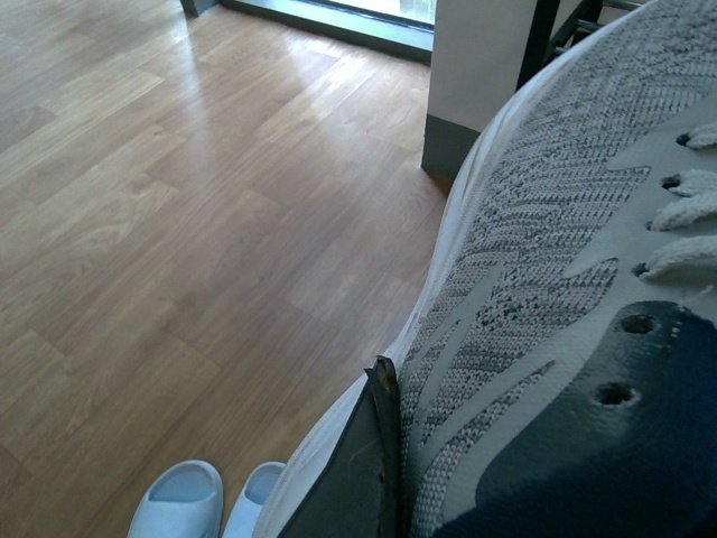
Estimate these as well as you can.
Tell me if point (415, 170) is farther away than point (103, 369).
(A) No
(B) Yes
B
Tell me if point (348, 330) is farther away than point (653, 200).
(A) No
(B) Yes
B
Tell me if point (232, 79) is farther away than point (75, 278).
(A) No
(B) Yes
B
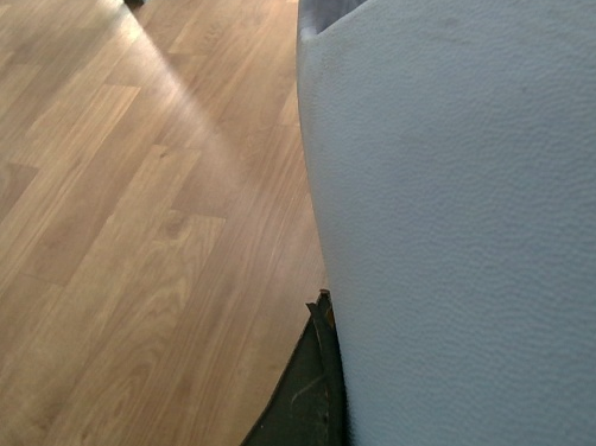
Tell me if point (131, 38) is farther away than point (92, 141).
(A) Yes
(B) No
A
Tell me if point (209, 69) is farther away than point (106, 19).
(A) Yes
(B) No
B
Tell me if point (44, 280) is farther away than point (122, 357).
(A) Yes
(B) No
A
